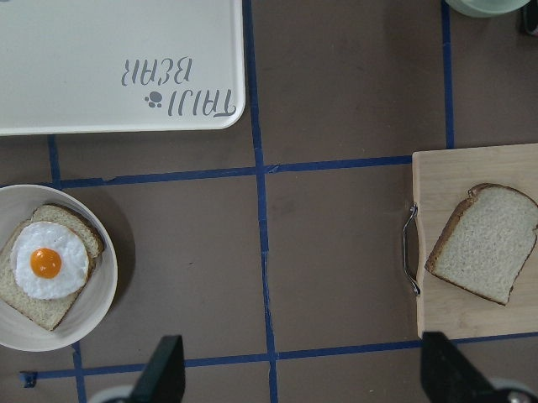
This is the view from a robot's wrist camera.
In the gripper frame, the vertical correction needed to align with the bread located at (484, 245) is 2.9 cm down.
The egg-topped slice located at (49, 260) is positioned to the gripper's left.
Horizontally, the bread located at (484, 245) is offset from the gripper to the right.
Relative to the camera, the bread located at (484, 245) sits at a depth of 46.7 cm.
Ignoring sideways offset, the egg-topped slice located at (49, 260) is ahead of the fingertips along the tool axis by 28.4 cm.
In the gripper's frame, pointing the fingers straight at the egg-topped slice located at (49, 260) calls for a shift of 26.7 cm to the left and 4.2 cm down.
